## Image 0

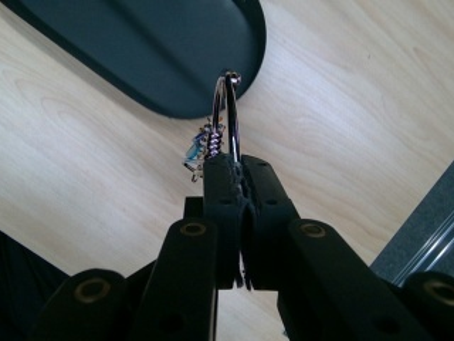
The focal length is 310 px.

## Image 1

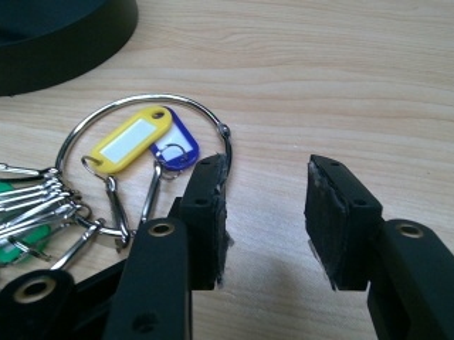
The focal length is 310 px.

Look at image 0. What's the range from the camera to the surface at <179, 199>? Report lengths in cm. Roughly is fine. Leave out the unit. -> 33
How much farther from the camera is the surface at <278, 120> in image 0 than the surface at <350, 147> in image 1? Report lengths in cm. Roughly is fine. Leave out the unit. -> 18
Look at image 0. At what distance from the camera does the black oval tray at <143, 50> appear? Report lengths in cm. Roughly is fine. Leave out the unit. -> 31
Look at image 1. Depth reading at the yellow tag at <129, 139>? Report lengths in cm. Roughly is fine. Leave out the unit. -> 16
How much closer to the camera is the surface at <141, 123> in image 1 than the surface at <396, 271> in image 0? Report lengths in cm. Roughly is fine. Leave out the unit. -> 100
